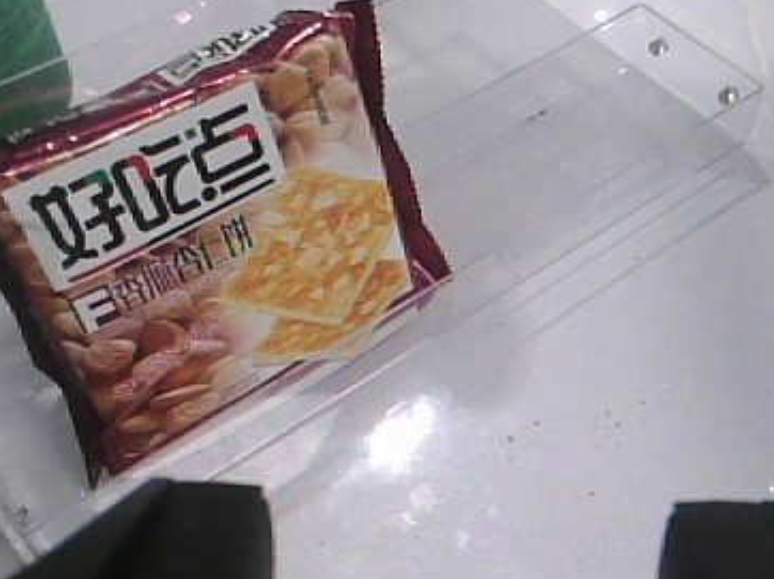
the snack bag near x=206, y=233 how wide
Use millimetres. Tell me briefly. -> About 135mm.
